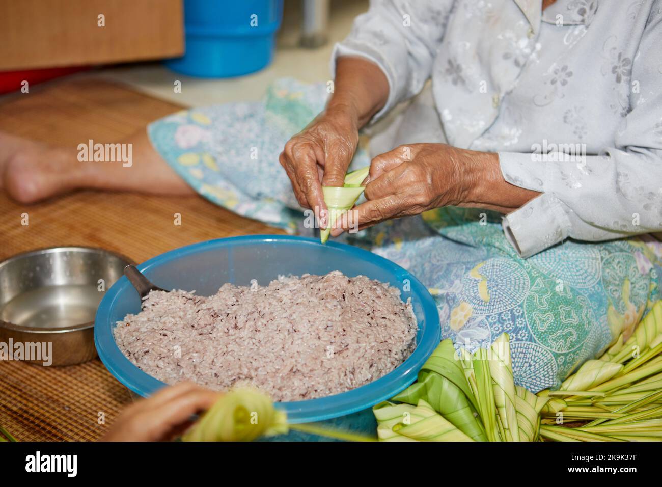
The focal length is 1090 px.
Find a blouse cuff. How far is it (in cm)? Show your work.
Position in the image: (535, 212)
Endpoints: (520, 154), (543, 249)
Size in pixels = √((543 − 520)² + (249 − 154)²) = 98 px
Real size ≈ 12.0 cm
Distance = focal length × real size / size in pixels = 1090 × 12.0 / 98 = 133.5 cm
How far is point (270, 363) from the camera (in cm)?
120.3
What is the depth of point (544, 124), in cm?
140.6
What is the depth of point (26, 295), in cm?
153.2
